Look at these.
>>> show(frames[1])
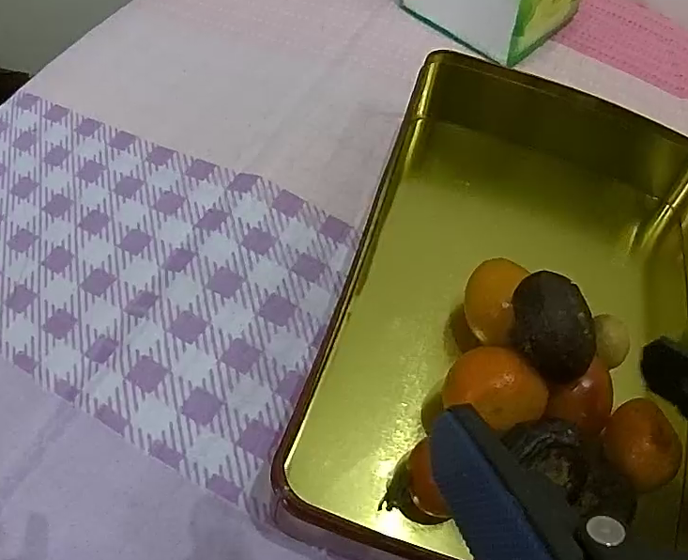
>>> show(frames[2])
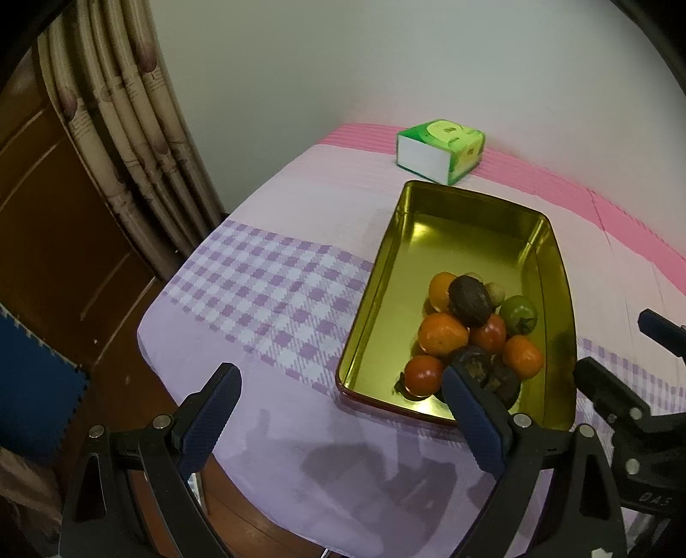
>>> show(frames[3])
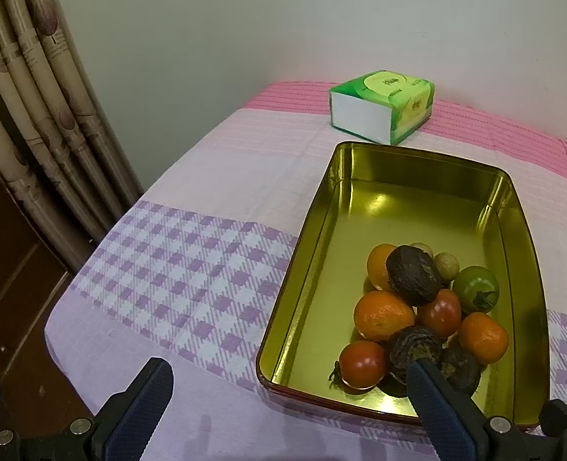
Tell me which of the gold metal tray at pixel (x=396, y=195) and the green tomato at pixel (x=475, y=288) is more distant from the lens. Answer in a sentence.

In this photo, of the gold metal tray at pixel (x=396, y=195) and the green tomato at pixel (x=475, y=288), the more distant one is the gold metal tray.

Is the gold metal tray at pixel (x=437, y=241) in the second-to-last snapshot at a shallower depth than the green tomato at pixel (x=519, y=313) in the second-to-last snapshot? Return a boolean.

False

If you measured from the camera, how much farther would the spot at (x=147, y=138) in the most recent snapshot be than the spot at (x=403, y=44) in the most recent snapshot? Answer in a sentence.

From the viewpoint, the spot at (x=147, y=138) in the most recent snapshot is farther than the spot at (x=403, y=44) in the most recent snapshot by approximately 0.460 meters.

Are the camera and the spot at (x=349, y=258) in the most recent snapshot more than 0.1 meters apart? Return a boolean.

True

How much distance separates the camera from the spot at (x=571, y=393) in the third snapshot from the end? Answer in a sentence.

As far as I can tell, the spot at (x=571, y=393) in the third snapshot from the end is 0.208 meters from the camera.

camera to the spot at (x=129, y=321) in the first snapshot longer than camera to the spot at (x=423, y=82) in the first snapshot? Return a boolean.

False

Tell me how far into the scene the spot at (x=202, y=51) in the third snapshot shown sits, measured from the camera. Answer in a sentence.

The spot at (x=202, y=51) in the third snapshot shown lies at roughly 0.596 meters from the camera.

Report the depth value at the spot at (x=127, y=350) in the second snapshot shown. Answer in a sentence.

The picture puts the spot at (x=127, y=350) in the second snapshot shown at a depth of 0.846 meters.

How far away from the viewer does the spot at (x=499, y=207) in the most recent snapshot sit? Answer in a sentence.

The spot at (x=499, y=207) in the most recent snapshot appears at a camera distance of 0.251 meters.

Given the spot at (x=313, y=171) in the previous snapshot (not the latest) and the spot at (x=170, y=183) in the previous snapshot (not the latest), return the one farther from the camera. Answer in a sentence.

Of the spot at (x=313, y=171) in the previous snapshot (not the latest) and the spot at (x=170, y=183) in the previous snapshot (not the latest), the more remote from the camera is the spot at (x=170, y=183) in the previous snapshot (not the latest).

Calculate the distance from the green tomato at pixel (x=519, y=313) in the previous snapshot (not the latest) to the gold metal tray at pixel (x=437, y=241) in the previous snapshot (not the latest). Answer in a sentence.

The distance separating the green tomato at pixel (x=519, y=313) in the previous snapshot (not the latest) and the gold metal tray at pixel (x=437, y=241) in the previous snapshot (not the latest) is roughly 0.124 meters.

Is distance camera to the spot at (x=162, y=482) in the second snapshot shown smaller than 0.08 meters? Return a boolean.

True

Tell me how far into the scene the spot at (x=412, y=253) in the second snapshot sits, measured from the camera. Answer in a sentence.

As far as I can tell, the spot at (x=412, y=253) in the second snapshot is 0.265 meters from the camera.

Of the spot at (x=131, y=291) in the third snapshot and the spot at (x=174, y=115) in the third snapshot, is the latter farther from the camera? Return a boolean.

True

